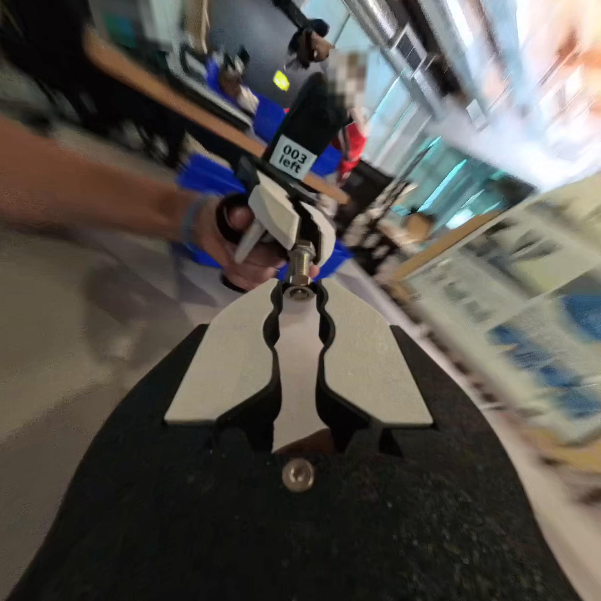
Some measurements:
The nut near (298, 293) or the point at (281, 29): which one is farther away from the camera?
point at (281, 29)

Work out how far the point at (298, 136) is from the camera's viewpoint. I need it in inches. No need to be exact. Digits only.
9

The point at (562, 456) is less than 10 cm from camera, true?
no

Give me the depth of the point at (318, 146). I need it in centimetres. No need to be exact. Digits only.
24

